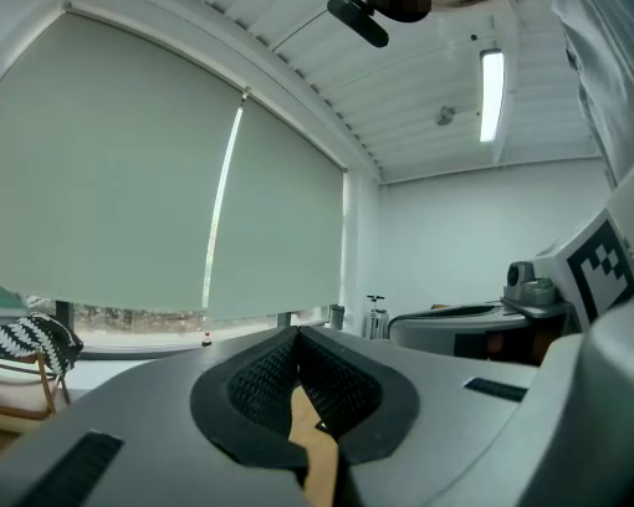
The picture puts the spot at pixel <366, 300> at a depth of 9.1 feet.
The camera is separated from the spot at pixel <129, 206> by 2.4 feet.
Measured from the camera, the spot at pixel <170, 147> is 2.9 feet away.
The distance from the camera to the spot at pixel <206, 203> is 3.6 feet.
From the lens, the spot at pixel <348, 247> is about 8.6 feet away.
From the lens, the spot at pixel <384, 296> is about 10.7 feet away.
